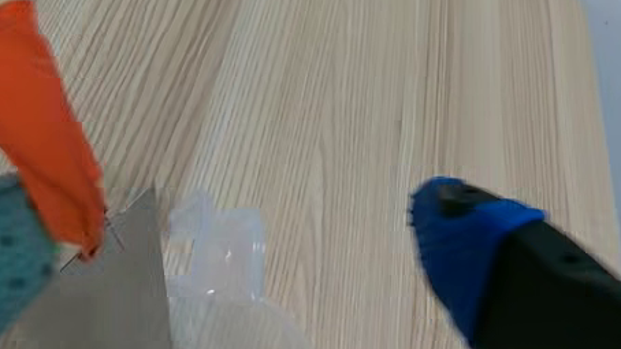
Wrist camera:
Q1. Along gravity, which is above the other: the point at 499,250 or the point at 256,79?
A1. The point at 499,250 is higher.

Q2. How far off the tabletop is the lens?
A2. It's 26.1 cm up.

